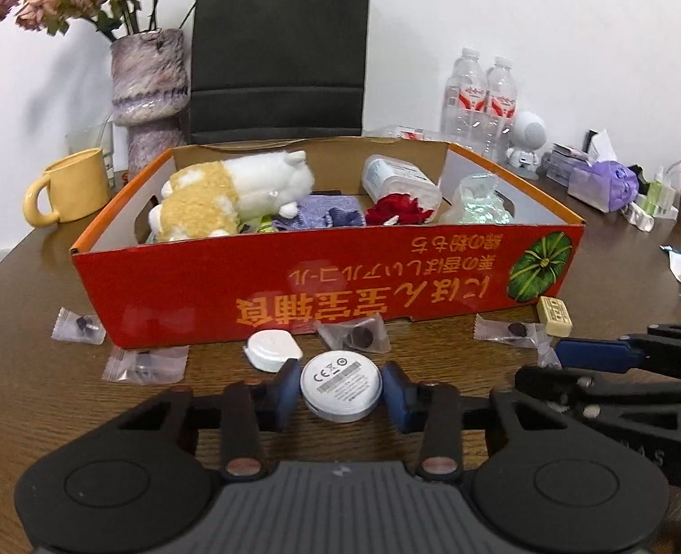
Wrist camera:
How far apart, point to point, are the white oval case at (273, 352) and the plush toy at (228, 192)?

approx 128 millimeters

Do you think the round white tin at (340, 384) or the plush toy at (228, 192) is closer to the camera?

The round white tin is nearer the lens.

Guess how far the red cardboard box at (327, 272) is from the lens.

I'd say 171 millimeters.

What's the z-distance of the yellow mug at (69, 192) from the camera?

It's roughly 317 millimeters from the lens.

Does the camera see the point at (95, 187) at a greater distance than the point at (480, 271)? Answer yes or no.

Yes

From the camera's point of view, which is nearer: the point at (221, 78) or the white oval case at (273, 352)?

Looks like the white oval case at (273, 352).

